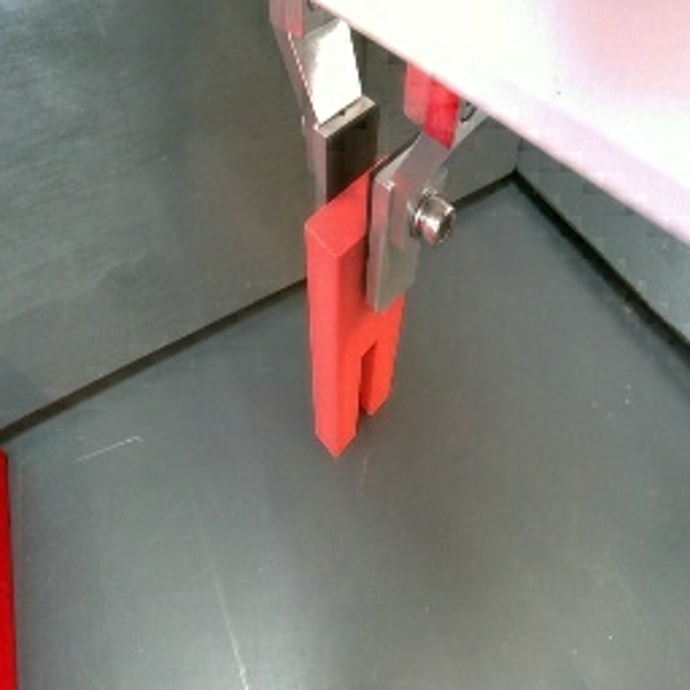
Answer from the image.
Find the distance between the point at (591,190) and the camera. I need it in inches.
10.3 inches.
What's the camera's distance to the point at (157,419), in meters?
0.213 meters.
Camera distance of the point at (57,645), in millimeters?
167 millimeters.
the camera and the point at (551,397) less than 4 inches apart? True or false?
False.
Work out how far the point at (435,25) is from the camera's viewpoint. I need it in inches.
3.0 inches.
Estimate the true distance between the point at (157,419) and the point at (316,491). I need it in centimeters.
8.6 centimeters.
